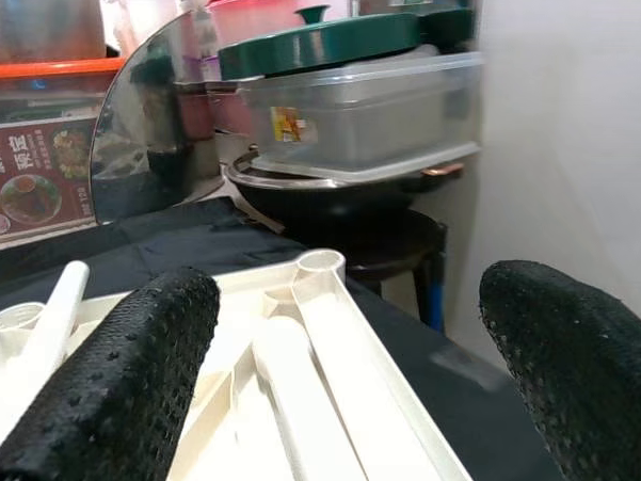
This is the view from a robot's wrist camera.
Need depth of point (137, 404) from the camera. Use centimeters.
6.3
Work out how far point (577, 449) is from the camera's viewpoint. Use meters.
0.072
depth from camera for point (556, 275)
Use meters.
0.086
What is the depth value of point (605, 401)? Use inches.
2.6
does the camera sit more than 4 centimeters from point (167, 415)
Yes.
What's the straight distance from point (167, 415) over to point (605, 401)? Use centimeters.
6.9
